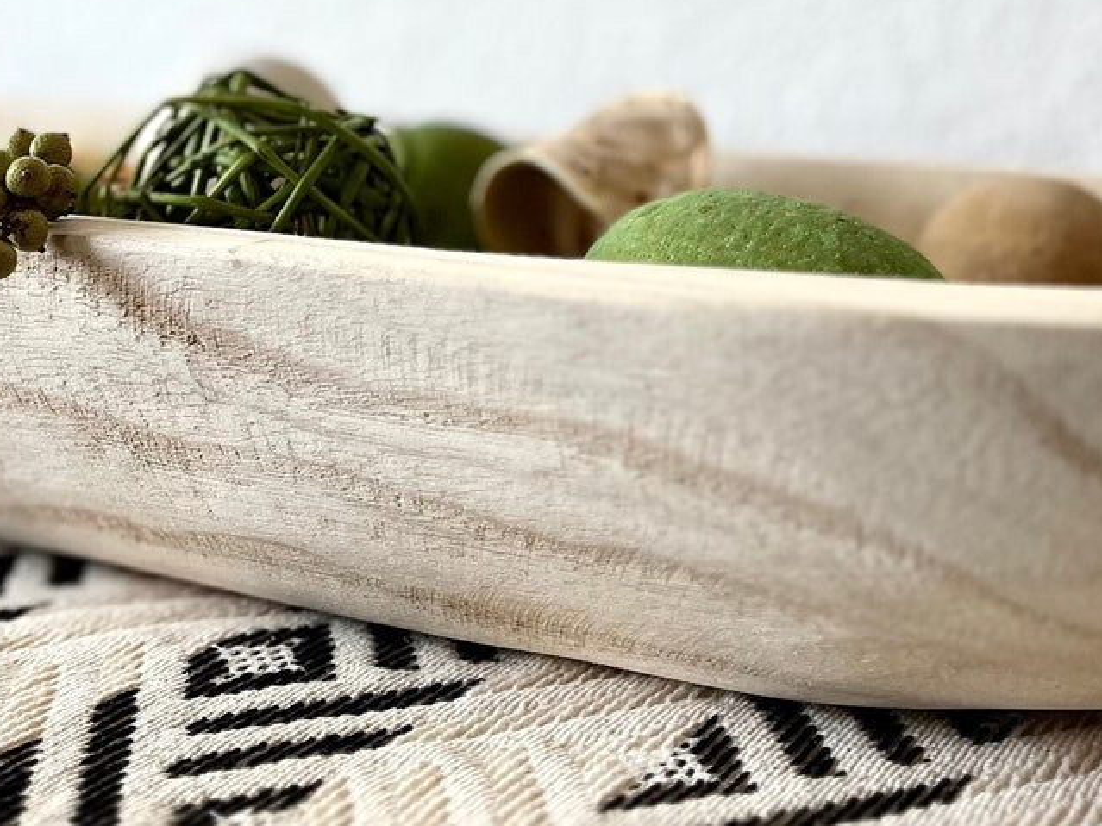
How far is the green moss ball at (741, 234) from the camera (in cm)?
33.6
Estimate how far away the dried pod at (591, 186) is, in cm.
44.9
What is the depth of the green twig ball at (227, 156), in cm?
37.8
